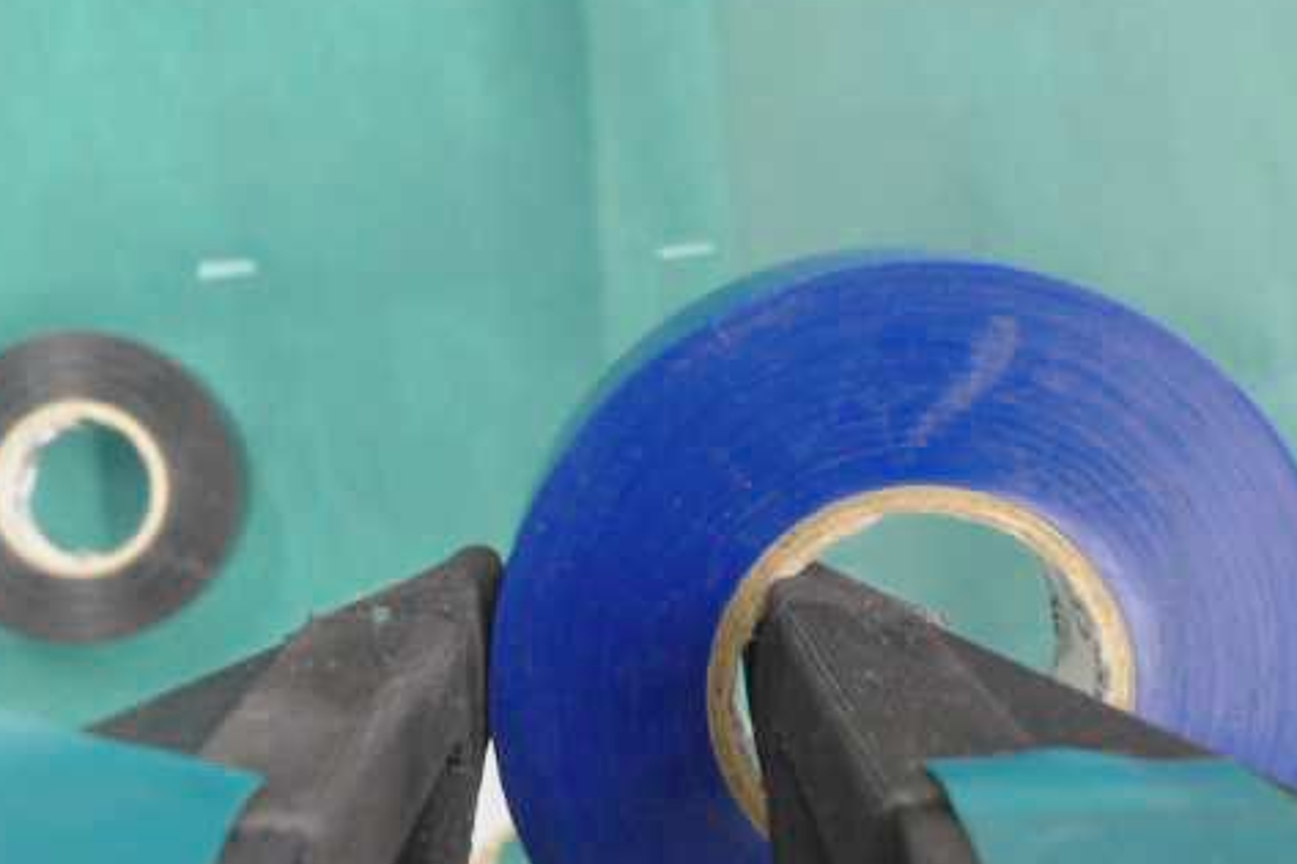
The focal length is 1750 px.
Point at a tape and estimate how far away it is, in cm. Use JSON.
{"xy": [50, 385], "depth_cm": 38.3}
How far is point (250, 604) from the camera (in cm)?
40.4
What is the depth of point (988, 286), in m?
0.14
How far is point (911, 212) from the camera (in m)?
0.42
